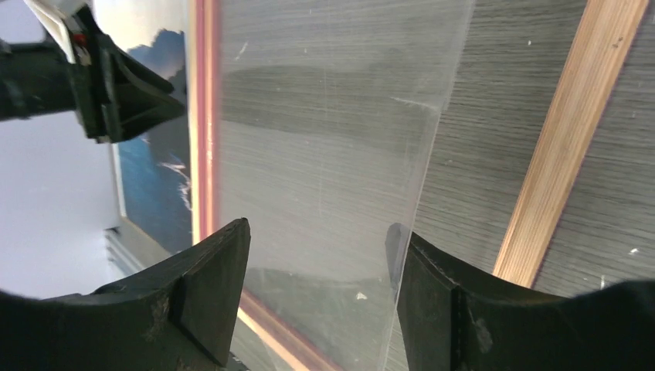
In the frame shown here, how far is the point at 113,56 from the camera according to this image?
0.265m

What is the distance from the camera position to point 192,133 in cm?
38.9

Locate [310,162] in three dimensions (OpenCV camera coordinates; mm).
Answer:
(-11, -22, 278)

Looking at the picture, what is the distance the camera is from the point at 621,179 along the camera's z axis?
0.149 meters

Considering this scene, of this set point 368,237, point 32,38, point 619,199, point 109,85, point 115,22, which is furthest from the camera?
point 32,38

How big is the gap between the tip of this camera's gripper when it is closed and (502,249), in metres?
0.113

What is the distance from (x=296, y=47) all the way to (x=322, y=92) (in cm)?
4.4

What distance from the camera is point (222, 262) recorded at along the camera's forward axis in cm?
11.2

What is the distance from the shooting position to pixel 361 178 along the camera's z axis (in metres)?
0.245

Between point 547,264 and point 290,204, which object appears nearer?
point 547,264

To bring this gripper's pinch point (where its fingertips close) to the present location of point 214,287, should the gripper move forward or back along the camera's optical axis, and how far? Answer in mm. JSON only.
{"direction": "back", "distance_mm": 45}

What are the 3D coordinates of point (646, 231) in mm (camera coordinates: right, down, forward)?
(143, 19, 147)

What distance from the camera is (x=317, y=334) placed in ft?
1.035

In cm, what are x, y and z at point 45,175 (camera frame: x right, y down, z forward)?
(-53.5, -2.7, 63.7)

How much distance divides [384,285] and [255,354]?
236mm

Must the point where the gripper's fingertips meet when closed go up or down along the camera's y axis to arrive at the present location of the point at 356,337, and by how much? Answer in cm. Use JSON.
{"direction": "down", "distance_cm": 10.7}

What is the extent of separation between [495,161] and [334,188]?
0.120 meters

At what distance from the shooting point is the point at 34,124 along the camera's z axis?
604mm

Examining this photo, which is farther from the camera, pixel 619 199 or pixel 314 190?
pixel 314 190

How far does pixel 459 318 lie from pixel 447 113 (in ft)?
0.488

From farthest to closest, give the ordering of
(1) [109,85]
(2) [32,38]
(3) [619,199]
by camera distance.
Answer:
1. (2) [32,38]
2. (1) [109,85]
3. (3) [619,199]

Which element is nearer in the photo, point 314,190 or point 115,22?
point 314,190

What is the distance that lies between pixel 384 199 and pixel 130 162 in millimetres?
486

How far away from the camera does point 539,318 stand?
0.154 ft

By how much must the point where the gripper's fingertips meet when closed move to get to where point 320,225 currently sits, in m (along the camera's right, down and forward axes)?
(0.000, 0.012, 0.135)

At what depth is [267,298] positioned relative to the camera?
1.179 ft

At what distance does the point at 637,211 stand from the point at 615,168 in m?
0.021
